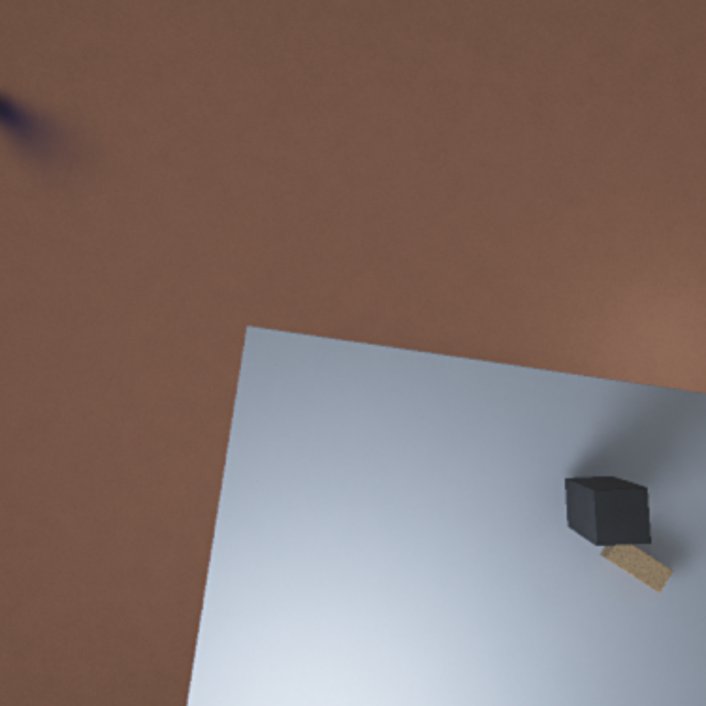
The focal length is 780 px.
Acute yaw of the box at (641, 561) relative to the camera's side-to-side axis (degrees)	33
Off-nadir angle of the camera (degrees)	4
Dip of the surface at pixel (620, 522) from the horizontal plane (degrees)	0
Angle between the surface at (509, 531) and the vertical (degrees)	90
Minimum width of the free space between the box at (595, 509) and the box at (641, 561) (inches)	0.4
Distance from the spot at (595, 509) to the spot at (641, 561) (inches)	6.8
